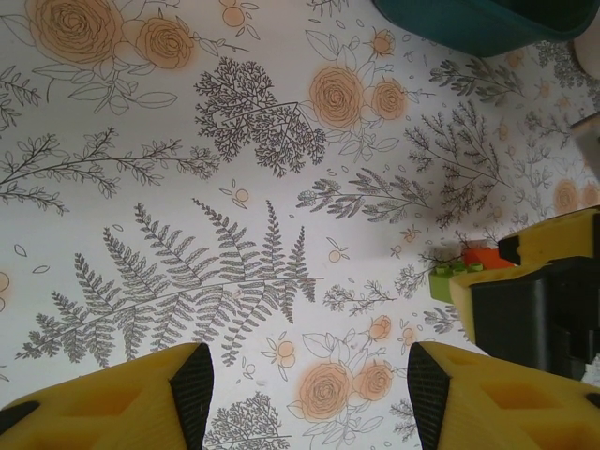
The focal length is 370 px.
- If a tool sits on the left side of the lime green brick @ x=441, y=276 in the camera's view and pushes it sideways, will the lime green brick @ x=441, y=276 move away from the gripper?
Options: no | yes
- yes
- To shove the lime green brick @ x=441, y=276 toward the middle of the image, which side of it do you press on, right or left?
Options: left | right
- right
